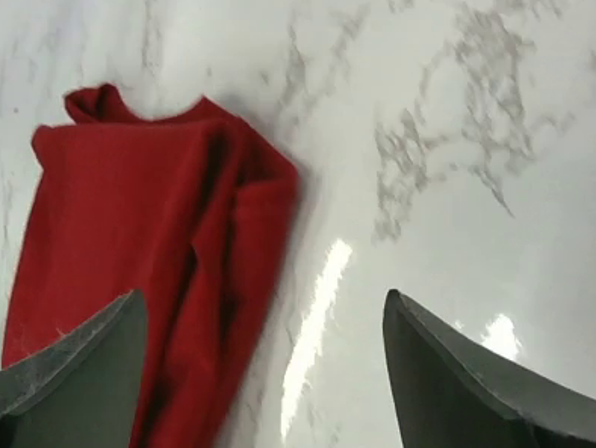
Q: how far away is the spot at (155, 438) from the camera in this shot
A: 26.4 centimeters.
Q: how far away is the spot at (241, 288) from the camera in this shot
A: 26.9 centimeters.
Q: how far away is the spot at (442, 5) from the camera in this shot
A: 23.0 centimeters.
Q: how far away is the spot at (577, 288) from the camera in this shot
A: 18.3 centimeters.
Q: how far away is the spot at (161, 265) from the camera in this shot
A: 26.8 centimeters.
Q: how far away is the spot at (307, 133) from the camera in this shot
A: 27.2 centimeters.
